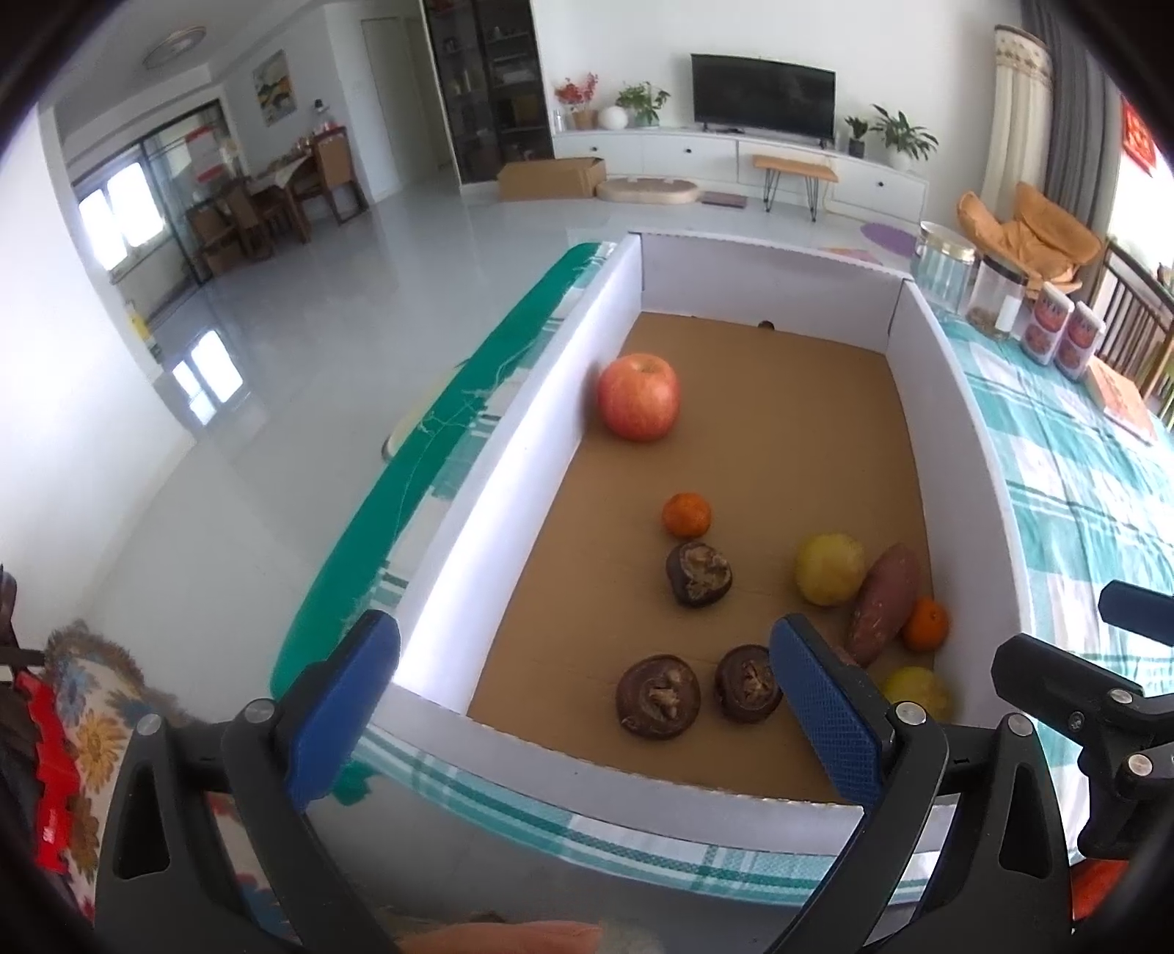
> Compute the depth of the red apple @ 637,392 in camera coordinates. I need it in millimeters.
The estimated depth of the red apple @ 637,392 from the camera is 322 millimeters.
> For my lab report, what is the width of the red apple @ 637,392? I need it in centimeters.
Measured across, the red apple @ 637,392 comes to 6.2 centimeters.
